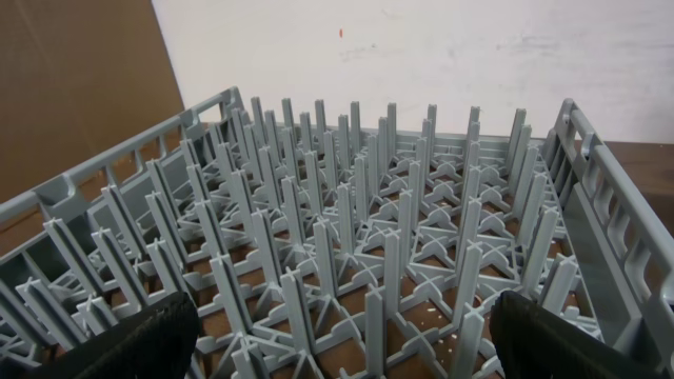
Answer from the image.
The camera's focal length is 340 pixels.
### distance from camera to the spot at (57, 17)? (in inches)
Around 18.1 inches.

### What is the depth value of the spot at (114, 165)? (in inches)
Around 15.2 inches.

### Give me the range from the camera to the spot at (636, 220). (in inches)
Around 8.8 inches.

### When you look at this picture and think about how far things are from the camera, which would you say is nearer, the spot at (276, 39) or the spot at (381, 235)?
The spot at (381, 235).

